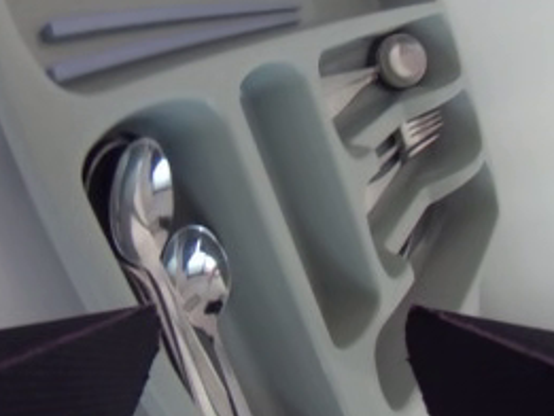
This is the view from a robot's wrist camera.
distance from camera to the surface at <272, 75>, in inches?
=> Roughly 7.6 in from the viewpoint.
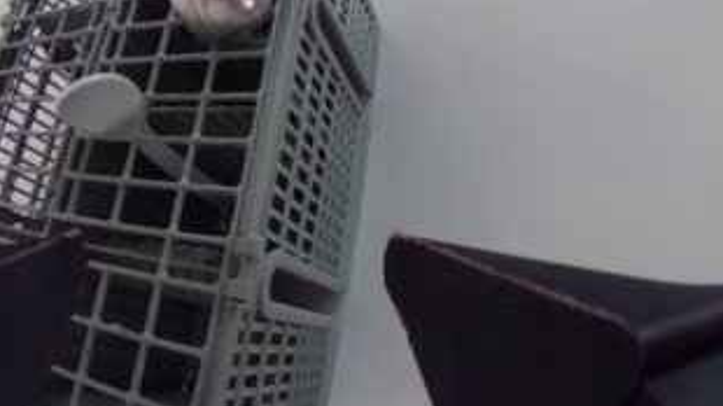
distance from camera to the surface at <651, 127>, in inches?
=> Roughly 9.1 in from the viewpoint.
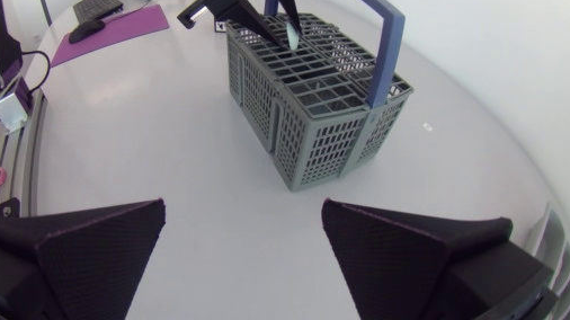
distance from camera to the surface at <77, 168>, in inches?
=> Roughly 10.7 in from the viewpoint.
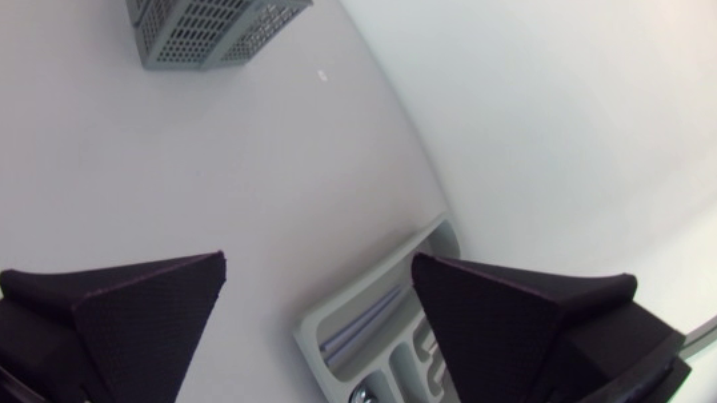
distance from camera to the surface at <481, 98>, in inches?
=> Roughly 23.7 in from the viewpoint.
